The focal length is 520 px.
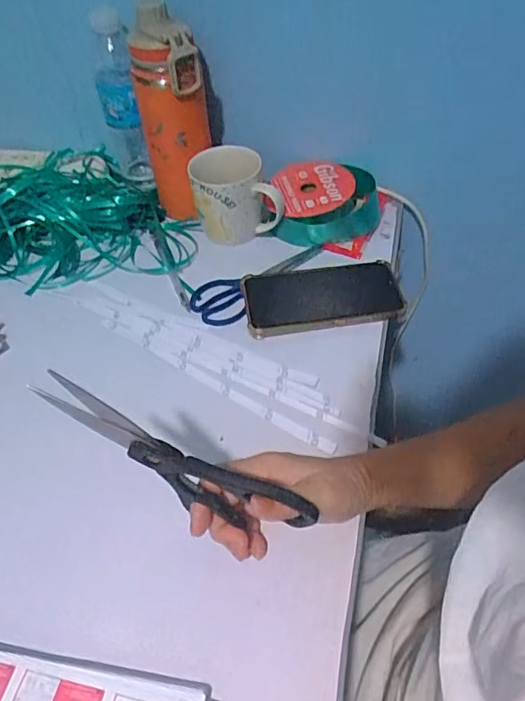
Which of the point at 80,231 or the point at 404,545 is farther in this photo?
the point at 80,231

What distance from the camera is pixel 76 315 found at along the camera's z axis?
0.588 m

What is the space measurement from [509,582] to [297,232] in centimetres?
46.0

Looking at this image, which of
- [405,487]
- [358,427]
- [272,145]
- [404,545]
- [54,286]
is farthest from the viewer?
[272,145]

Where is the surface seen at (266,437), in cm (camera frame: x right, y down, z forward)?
(0.4, 7.9, 47.1)

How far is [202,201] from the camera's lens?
60.7 cm

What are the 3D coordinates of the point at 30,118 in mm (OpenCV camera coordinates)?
(-332, -332, 751)

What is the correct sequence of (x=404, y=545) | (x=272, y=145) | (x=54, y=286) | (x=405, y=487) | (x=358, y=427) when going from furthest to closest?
(x=272, y=145)
(x=54, y=286)
(x=404, y=545)
(x=358, y=427)
(x=405, y=487)

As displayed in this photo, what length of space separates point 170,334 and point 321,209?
0.229 m

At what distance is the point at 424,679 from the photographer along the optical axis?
35.4 centimetres

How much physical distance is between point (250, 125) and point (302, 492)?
1.656ft

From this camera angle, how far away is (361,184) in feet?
2.096

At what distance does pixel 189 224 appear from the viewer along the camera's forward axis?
2.193ft

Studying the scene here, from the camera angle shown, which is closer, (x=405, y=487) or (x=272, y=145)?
(x=405, y=487)

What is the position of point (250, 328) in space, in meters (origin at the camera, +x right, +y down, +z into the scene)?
(-0.013, -0.023, 0.538)

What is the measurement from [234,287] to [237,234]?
9.1 centimetres

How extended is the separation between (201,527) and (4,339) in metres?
0.337

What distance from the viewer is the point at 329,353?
1.744 feet

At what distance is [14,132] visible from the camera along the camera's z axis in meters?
0.778

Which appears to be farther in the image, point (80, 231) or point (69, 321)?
point (80, 231)

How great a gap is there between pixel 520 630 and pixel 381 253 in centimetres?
46.0

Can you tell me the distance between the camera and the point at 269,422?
0.480m

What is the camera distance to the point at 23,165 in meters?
0.752
